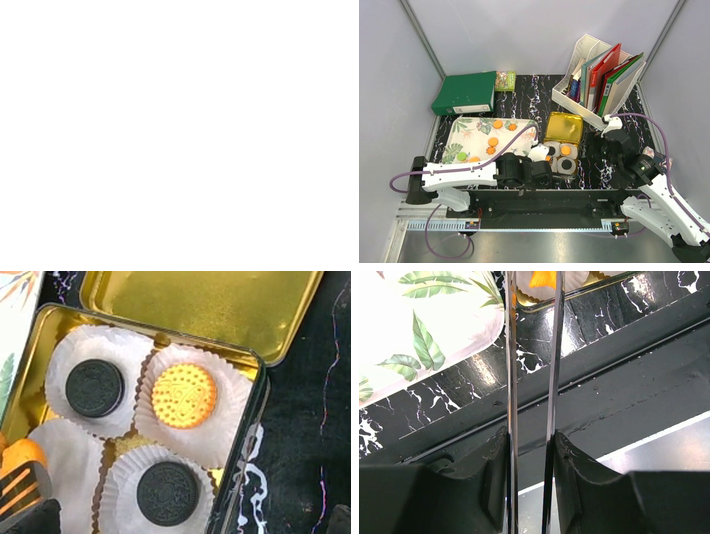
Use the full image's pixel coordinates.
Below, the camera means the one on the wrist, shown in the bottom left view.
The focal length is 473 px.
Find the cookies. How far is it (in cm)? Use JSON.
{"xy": [94, 388], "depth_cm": 35.9}
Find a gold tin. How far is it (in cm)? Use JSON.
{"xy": [251, 419], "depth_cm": 30.4}
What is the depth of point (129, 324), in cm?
33.0
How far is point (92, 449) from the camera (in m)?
0.35
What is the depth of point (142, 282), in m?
0.37
